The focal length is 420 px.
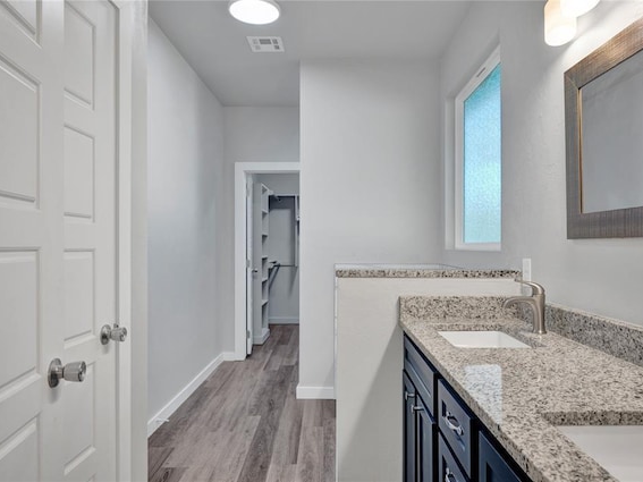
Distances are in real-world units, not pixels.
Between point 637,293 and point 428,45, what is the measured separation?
2.46 meters

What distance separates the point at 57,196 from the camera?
3.83ft

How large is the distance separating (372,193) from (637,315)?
7.39 feet

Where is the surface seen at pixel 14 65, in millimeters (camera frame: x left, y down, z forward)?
(725, -415, 1014)

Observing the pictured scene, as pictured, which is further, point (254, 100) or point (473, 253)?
point (254, 100)

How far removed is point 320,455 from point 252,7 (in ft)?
8.51

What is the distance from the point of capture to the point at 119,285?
1.55 meters

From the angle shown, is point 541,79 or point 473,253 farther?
point 473,253

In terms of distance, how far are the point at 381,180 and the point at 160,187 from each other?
5.30 ft

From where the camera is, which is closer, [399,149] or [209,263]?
[399,149]

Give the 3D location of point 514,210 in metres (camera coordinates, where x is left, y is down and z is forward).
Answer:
(-0.93, -0.15, 2.00)

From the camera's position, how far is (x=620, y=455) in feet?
2.70

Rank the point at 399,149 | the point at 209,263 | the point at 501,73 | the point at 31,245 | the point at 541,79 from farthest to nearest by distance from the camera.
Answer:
the point at 209,263
the point at 399,149
the point at 501,73
the point at 541,79
the point at 31,245

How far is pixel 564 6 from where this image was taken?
144cm

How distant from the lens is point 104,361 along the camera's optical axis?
149 centimetres

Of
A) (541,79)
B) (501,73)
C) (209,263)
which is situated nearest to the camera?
(541,79)

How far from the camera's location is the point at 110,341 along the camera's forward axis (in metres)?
1.52

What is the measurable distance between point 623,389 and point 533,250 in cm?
95

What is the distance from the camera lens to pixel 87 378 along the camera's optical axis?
1389 mm

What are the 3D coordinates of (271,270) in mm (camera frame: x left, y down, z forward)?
(759, 451, 6451)

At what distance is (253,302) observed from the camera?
4971mm

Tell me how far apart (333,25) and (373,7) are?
0.32 m

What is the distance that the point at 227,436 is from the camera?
2608mm
